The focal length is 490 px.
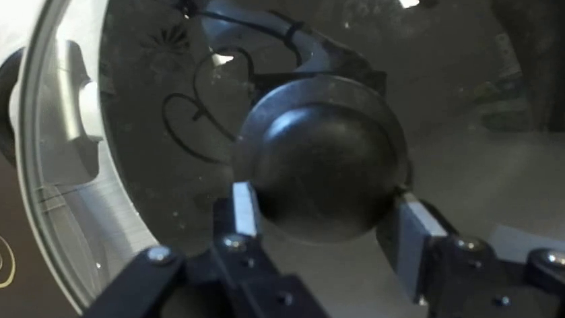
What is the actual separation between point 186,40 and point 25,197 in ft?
0.324

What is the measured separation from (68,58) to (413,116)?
5.60 inches

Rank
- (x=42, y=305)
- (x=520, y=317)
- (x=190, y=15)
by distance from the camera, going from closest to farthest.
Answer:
1. (x=520, y=317)
2. (x=190, y=15)
3. (x=42, y=305)

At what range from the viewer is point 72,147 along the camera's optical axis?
0.211 meters

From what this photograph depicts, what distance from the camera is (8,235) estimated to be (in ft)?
1.358

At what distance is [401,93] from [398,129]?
1.43 inches

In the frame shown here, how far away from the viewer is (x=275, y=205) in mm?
161

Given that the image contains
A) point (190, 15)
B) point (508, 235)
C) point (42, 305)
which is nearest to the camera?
point (190, 15)

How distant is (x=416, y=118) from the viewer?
0.655 ft

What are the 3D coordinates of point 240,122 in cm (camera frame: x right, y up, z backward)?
(-1.7, 1.5, -20.0)

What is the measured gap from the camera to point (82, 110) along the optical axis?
20.5cm

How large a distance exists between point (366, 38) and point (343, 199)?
2.66 inches

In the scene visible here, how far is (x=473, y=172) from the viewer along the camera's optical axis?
20.6cm

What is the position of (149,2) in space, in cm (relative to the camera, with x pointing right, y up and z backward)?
(-5.2, 6.2, -19.0)

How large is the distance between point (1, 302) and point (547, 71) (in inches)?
18.19

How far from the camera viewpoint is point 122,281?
0.107m

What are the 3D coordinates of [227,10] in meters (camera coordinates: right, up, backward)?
(-0.021, 0.057, -0.189)

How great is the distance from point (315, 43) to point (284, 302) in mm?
119

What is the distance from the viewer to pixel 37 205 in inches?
8.16

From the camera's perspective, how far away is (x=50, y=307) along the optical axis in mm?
421

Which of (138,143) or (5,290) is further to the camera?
(5,290)

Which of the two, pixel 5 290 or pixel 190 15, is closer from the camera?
pixel 190 15
